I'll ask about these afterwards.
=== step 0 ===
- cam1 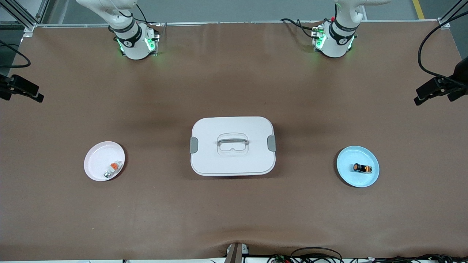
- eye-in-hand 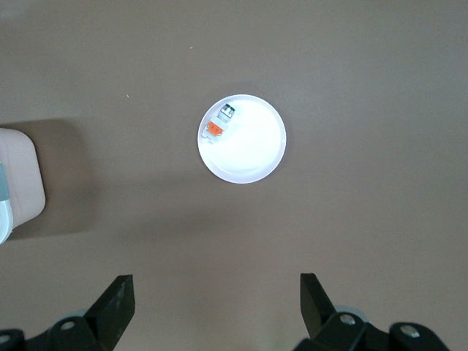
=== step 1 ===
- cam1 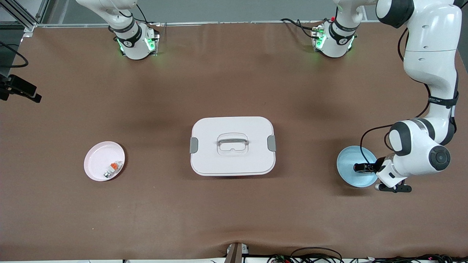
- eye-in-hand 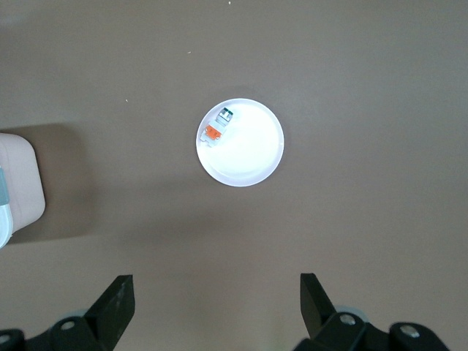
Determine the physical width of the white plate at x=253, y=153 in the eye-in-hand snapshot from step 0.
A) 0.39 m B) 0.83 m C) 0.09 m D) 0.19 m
D)
